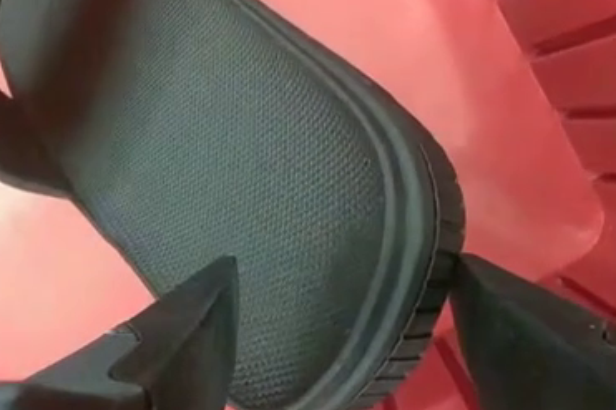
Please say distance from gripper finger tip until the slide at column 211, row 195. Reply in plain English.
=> The distance separating the slide at column 211, row 195 from the fingertips is 6.7 cm.
